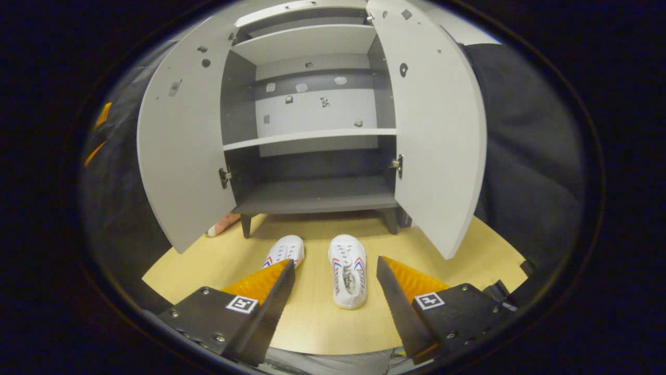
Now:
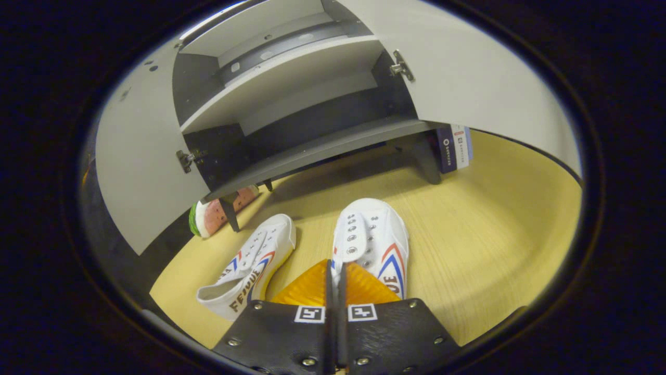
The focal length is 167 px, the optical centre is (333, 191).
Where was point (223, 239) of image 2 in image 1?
[232, 241]
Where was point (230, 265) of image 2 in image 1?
[266, 265]
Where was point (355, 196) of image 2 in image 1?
[340, 231]
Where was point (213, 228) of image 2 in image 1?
[220, 230]
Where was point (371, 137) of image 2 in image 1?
[364, 205]
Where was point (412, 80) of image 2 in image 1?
[400, 178]
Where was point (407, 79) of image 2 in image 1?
[398, 175]
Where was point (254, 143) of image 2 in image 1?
[267, 166]
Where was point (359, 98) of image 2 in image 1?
[360, 155]
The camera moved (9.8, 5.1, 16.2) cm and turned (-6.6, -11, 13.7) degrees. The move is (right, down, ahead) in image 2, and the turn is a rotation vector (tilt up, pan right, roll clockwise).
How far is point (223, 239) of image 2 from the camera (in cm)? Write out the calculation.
Same point in image 1: (232, 241)
Lens distortion: too large to triangulate
Depth by eye ≈ 34.3 cm
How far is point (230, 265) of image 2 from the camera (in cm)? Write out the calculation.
Same point in image 1: (266, 265)
Lens distortion: too large to triangulate
Depth by eye ≈ 17.2 cm
